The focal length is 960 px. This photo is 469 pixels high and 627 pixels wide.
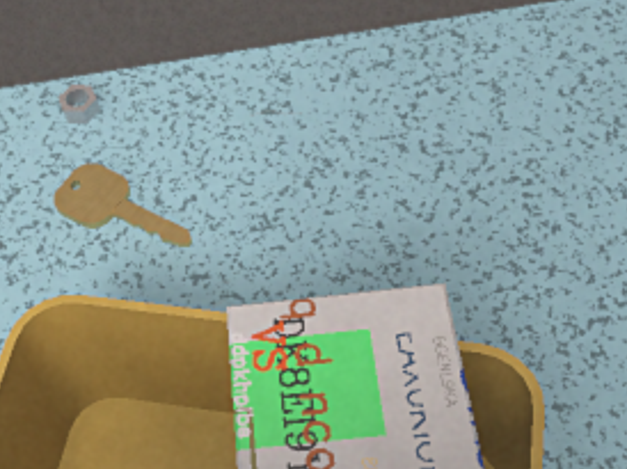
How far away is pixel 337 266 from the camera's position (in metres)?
0.31

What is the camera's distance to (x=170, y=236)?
31.9cm

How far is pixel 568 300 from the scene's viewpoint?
0.993 ft

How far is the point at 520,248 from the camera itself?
31.5cm

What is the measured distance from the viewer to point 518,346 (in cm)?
29.4

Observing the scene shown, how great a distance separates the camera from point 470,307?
0.992 ft

